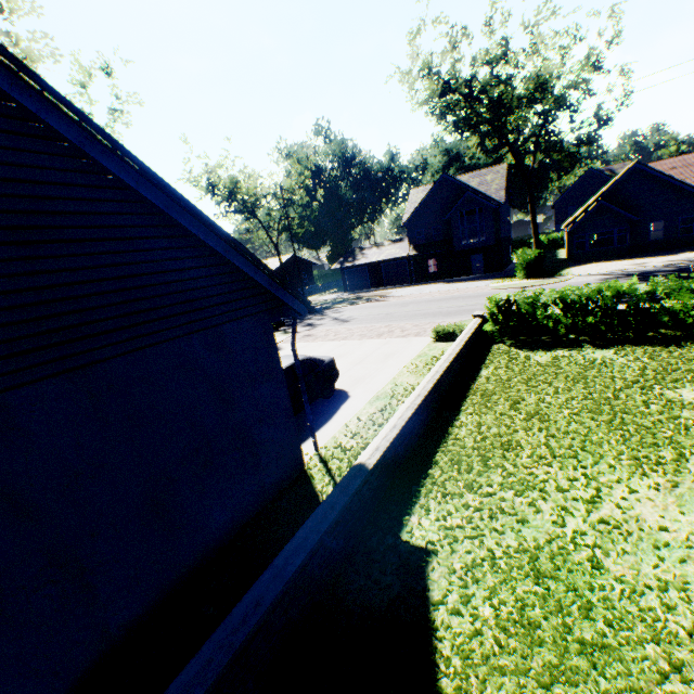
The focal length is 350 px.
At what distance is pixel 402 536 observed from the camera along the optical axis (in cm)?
529

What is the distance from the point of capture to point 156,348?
488cm

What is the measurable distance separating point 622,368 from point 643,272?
17.6 m

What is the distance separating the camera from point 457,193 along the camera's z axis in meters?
37.4

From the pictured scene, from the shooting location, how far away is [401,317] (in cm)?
2247

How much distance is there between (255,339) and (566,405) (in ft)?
23.4

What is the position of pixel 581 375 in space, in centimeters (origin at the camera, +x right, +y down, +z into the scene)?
(641, 78, 948)

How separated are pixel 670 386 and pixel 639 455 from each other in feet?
11.1

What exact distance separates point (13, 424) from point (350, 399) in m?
8.07

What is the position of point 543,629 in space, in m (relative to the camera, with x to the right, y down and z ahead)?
(2.09, 3.00, 3.69)

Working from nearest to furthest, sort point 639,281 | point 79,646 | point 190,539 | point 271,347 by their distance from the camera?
point 79,646, point 190,539, point 271,347, point 639,281

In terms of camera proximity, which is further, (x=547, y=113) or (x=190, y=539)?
(x=547, y=113)

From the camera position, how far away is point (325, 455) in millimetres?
7832

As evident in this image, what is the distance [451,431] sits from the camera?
25.7 ft

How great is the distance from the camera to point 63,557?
3.90m

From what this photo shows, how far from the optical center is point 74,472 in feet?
13.2

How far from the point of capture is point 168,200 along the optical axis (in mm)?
4672

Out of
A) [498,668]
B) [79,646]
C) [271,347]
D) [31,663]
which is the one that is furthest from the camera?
[271,347]

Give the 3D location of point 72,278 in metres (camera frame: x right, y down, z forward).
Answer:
(-3.22, -0.81, 4.06)

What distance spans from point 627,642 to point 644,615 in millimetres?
450

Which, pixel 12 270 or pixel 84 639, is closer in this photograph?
pixel 12 270

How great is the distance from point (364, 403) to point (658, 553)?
694 centimetres

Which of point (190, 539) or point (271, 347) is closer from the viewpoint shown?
point (190, 539)
